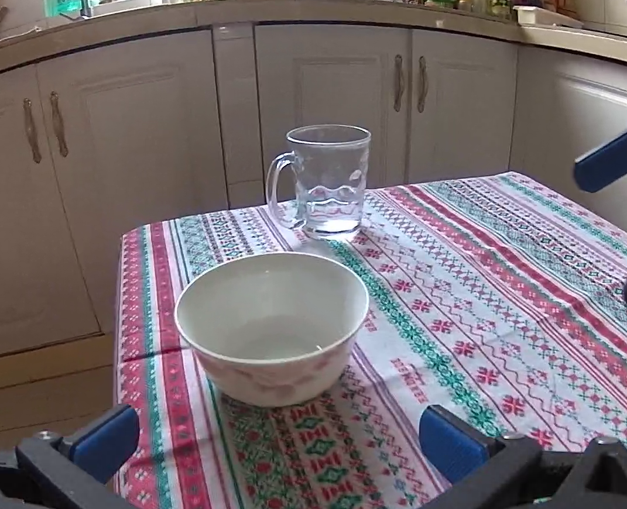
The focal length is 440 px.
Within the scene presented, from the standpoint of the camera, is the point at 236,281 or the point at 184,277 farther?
the point at 184,277

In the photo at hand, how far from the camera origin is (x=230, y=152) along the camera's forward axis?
0.946 m

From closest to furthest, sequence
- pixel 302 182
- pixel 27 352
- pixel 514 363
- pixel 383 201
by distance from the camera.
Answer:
pixel 514 363 < pixel 302 182 < pixel 383 201 < pixel 27 352

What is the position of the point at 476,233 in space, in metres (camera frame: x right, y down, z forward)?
(0.170, -0.025, 0.434)

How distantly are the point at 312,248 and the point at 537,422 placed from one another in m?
0.254

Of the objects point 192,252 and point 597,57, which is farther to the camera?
point 597,57

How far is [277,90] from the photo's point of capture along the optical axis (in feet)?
3.025

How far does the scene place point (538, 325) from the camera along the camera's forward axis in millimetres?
298

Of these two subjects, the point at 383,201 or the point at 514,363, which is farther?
the point at 383,201

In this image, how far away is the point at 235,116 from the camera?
2.998 ft

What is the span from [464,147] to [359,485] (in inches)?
44.15

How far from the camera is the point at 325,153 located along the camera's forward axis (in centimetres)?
37.4

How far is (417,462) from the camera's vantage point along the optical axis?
0.660 feet

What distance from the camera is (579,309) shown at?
0.313 meters

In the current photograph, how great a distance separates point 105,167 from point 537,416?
901mm

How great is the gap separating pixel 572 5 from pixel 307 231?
5.133 ft

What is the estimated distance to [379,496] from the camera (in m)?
0.185

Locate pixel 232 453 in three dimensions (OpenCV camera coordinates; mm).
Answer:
(-42, 104, 208)

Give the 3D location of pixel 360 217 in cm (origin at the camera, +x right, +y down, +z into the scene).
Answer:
(4.7, -3.7, 43.4)

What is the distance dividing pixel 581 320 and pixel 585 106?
2.900ft

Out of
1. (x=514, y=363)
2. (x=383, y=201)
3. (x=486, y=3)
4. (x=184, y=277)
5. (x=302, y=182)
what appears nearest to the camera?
(x=514, y=363)

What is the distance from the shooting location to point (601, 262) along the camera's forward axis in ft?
1.257

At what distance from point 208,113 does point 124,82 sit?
195 millimetres
